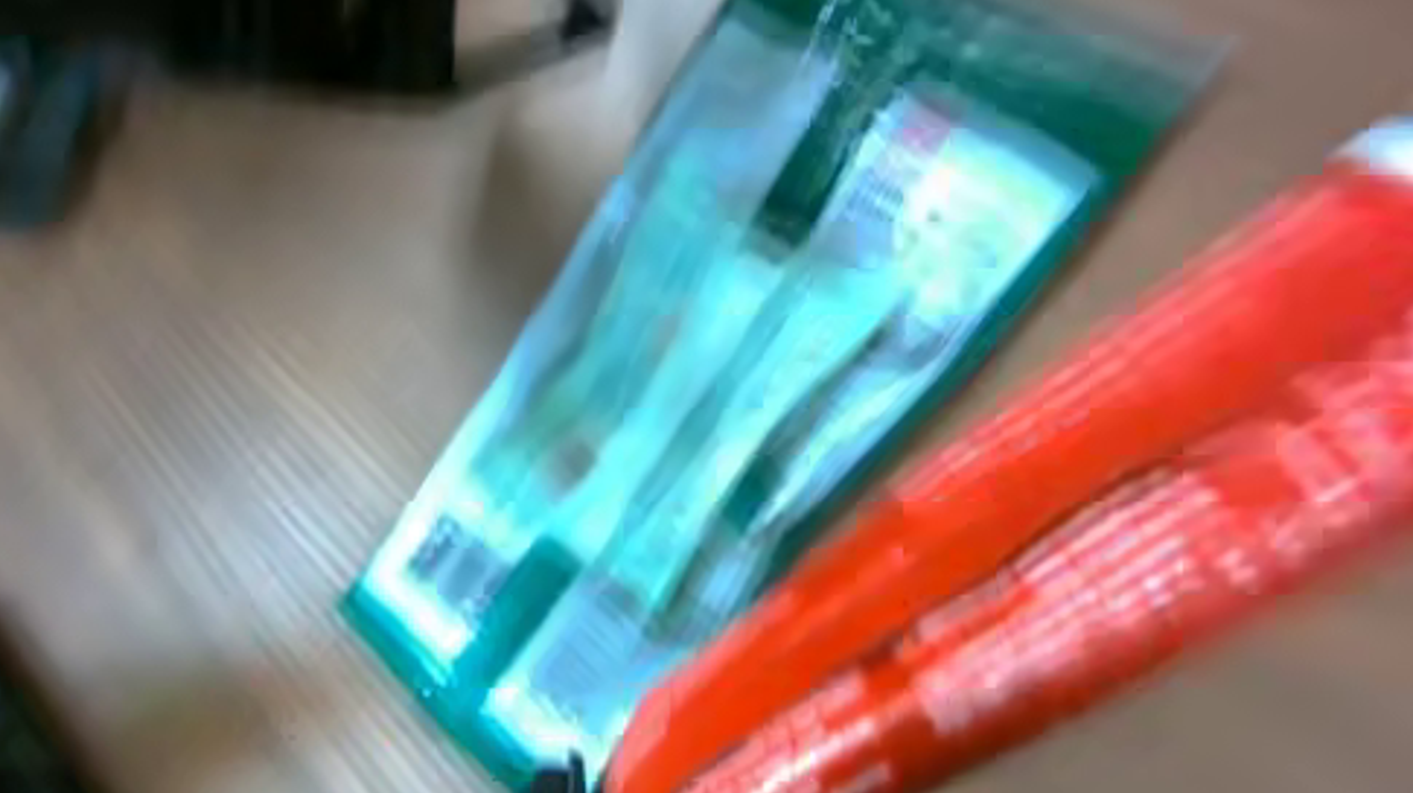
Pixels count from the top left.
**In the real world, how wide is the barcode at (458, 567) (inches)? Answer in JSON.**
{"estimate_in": 1.3}

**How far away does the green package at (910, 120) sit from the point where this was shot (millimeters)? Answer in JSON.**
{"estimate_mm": 277}

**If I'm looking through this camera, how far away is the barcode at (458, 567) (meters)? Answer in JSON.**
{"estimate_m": 0.339}

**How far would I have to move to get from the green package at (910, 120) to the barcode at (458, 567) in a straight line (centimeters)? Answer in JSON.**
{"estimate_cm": 20.8}

